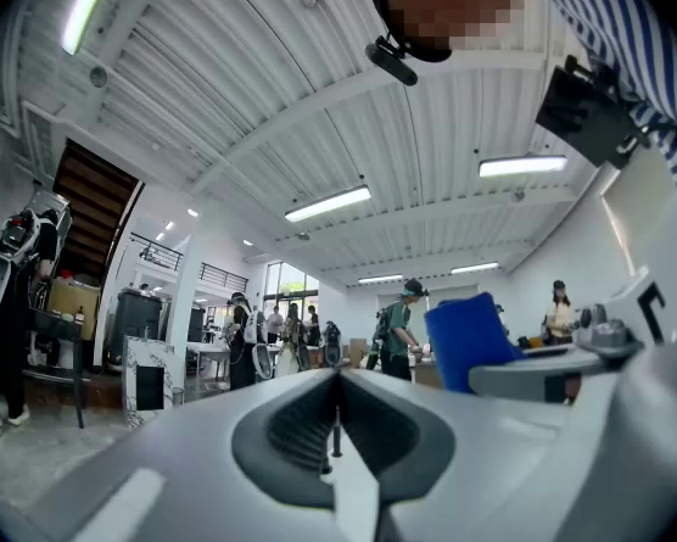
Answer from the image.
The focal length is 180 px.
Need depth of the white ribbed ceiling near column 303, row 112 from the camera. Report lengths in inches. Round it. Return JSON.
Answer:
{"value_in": 52}
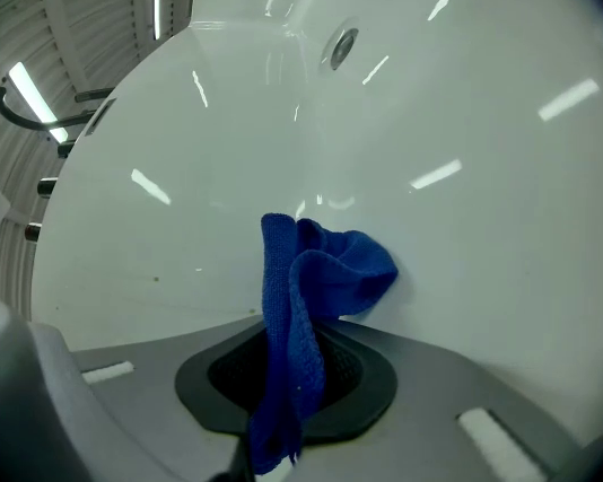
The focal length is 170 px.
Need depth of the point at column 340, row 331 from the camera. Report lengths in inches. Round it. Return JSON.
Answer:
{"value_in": 3}
